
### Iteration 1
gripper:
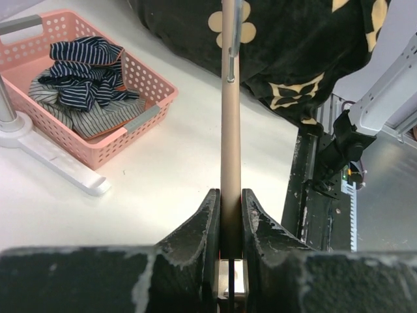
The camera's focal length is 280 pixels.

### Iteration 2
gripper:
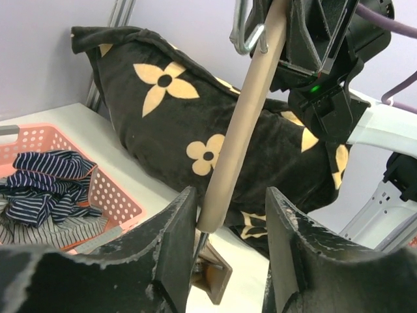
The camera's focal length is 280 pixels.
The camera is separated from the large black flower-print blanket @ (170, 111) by 643 millimetres.
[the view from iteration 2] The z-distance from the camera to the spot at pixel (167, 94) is 643 millimetres.
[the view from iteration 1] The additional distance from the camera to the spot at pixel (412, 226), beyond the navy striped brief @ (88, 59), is 148 millimetres.
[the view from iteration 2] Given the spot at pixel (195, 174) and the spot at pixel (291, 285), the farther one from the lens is the spot at pixel (195, 174).
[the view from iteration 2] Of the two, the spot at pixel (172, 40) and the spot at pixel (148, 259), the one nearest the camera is the spot at pixel (148, 259).
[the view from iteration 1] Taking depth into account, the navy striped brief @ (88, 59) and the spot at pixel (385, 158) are 776 millimetres apart.
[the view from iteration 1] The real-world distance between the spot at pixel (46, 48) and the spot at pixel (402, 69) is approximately 669 millimetres.
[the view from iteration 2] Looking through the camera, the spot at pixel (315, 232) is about 86 millimetres away.
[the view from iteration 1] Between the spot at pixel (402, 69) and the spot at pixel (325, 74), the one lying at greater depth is the spot at pixel (325, 74).
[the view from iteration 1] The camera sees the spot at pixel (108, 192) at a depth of 482 millimetres.
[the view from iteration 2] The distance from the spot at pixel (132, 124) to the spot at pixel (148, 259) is 647 millimetres.
